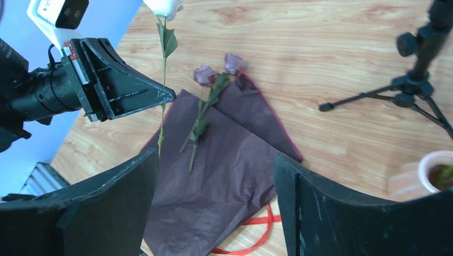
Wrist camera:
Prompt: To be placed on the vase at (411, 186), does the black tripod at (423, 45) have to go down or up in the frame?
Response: Down

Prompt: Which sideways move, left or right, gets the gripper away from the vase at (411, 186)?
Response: Left

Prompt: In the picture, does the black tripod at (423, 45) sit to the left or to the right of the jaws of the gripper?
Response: Right

